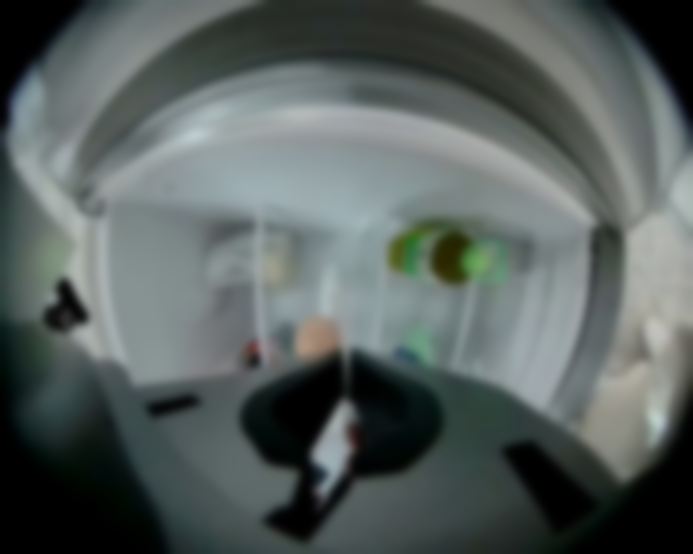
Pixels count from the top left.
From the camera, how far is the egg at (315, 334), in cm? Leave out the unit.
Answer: 13.7
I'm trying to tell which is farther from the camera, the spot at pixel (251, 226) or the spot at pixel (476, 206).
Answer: spot at pixel (251, 226)
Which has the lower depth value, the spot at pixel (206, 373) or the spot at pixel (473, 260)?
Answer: spot at pixel (473, 260)
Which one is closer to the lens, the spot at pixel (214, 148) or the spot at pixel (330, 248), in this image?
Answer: spot at pixel (214, 148)
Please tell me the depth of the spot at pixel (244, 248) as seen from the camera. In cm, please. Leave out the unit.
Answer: 33.2
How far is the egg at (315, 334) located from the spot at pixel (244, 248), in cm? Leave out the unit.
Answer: 30.3
